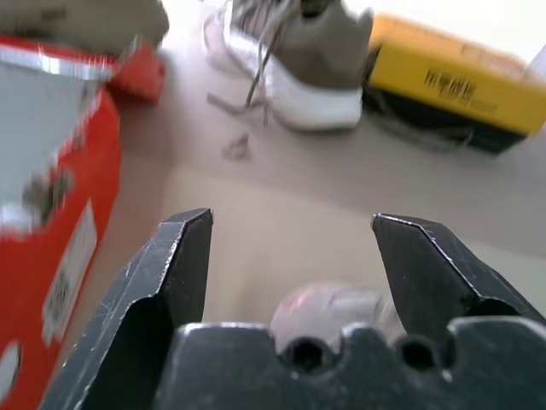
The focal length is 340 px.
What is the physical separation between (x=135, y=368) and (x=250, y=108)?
0.753 feet

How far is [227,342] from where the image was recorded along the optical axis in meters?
0.056

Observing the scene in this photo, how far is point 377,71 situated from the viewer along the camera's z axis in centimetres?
27.7

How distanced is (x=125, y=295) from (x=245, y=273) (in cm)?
10.3

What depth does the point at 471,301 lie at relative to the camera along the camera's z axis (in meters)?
0.062

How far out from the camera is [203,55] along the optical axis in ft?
0.942

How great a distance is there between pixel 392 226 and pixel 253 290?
82 millimetres

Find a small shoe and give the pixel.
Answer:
[334,310]

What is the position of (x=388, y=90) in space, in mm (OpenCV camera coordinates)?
(102, -97, 285)

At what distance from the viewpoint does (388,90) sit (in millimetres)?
284

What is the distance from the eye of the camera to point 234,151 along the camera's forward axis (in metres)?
0.232

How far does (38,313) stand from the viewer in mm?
110

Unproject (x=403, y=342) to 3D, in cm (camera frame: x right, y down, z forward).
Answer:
(2.3, 2.4, 5.8)

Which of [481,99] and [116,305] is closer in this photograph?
[116,305]

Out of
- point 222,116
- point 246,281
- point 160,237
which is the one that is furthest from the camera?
point 222,116

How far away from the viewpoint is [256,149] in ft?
0.786

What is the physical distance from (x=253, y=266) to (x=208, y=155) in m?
0.089
